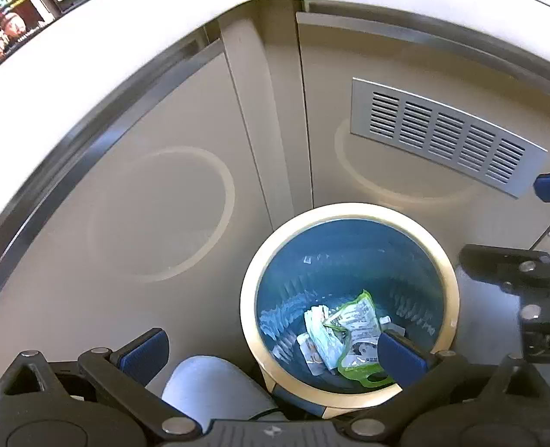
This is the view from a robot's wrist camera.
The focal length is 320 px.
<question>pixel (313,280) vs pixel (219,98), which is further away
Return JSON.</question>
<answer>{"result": "pixel (313,280)"}</answer>
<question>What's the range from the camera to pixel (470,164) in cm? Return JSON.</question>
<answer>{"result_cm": 32.2}</answer>
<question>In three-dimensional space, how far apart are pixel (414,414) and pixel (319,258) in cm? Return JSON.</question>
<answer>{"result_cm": 46.3}</answer>
